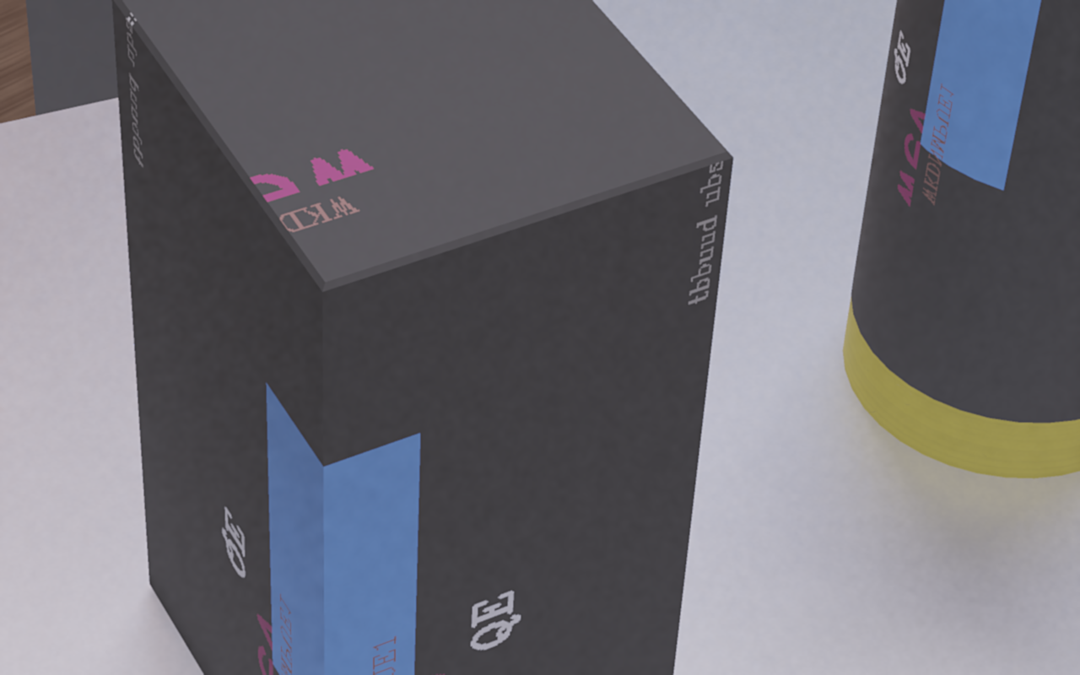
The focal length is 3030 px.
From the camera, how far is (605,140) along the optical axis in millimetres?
437

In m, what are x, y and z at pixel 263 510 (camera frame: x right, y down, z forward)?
(-0.043, 0.027, 0.469)

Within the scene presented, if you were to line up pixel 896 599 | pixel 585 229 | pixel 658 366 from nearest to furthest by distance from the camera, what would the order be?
1. pixel 585 229
2. pixel 658 366
3. pixel 896 599

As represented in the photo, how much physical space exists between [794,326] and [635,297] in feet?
0.540

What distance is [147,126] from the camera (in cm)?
46.1

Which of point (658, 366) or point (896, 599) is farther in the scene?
point (896, 599)

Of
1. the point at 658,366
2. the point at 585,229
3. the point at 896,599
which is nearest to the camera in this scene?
the point at 585,229

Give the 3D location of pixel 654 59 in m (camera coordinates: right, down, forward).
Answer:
(0.025, -0.061, 0.667)

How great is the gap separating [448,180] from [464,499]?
0.177ft

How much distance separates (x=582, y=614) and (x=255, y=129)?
10.4 centimetres

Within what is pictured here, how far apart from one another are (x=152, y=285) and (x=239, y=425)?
0.109 feet

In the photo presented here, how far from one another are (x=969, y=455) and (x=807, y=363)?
0.040 metres

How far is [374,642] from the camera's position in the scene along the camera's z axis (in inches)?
18.41

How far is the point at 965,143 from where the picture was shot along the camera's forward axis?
53.1 centimetres

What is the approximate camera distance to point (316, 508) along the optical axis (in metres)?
0.444

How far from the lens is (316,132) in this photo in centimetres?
43.5

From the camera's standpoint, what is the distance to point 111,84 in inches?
66.89

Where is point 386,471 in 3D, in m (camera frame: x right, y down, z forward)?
(-0.022, 0.020, 0.443)

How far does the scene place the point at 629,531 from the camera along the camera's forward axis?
1.582 ft

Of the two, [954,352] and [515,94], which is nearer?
[515,94]

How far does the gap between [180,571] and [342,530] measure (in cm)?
8.6

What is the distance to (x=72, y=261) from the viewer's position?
611 millimetres

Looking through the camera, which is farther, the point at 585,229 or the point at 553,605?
the point at 553,605
